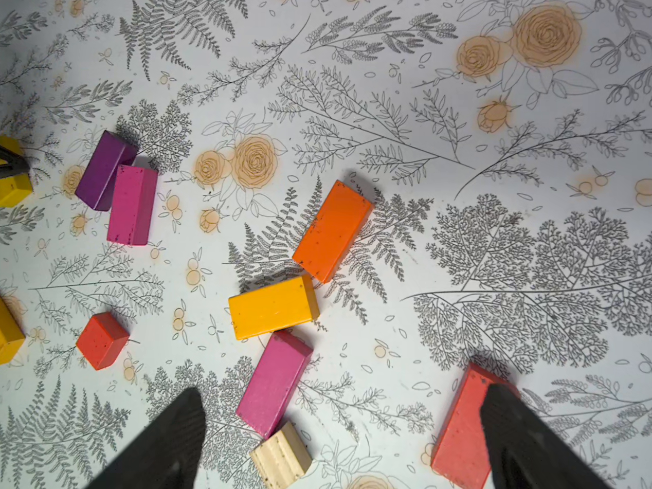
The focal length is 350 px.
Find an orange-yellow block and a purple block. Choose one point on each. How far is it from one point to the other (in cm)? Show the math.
Orange-yellow block: at (341, 217), depth ≈ 23.2 cm
Purple block: at (115, 152), depth ≈ 29.2 cm
Offset in the image plane ≈ 19.7 cm
Depth offset = 29.2 − 23.2 = 6.0 cm
Total distance = √(offset in the image plane² + depth offset²) = √(19.7² + 6.0²) = 20.6 cm
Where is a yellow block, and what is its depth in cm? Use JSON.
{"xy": [269, 309], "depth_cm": 24.0}
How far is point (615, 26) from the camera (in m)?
0.210
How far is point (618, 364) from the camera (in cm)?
19.5
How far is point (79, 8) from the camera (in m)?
0.340
